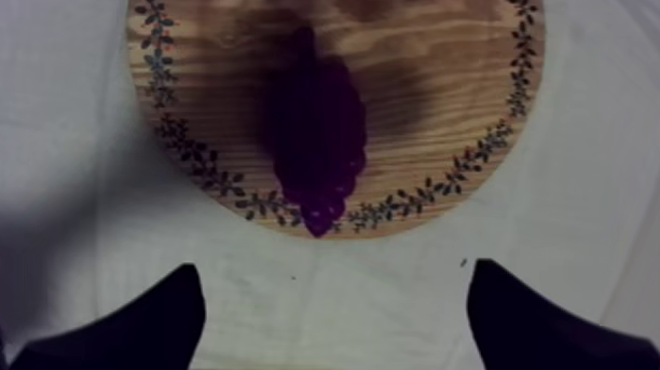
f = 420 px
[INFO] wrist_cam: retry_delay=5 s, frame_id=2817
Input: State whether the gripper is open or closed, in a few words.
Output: Open
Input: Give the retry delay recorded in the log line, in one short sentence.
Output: The retry delay is 5 s.
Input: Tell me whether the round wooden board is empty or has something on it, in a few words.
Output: Something is on it
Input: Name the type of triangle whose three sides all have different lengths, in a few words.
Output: A scalene triangle
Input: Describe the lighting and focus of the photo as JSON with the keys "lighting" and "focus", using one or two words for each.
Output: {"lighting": "dim", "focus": "slightly blurry"}
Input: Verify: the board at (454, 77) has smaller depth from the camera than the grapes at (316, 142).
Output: no
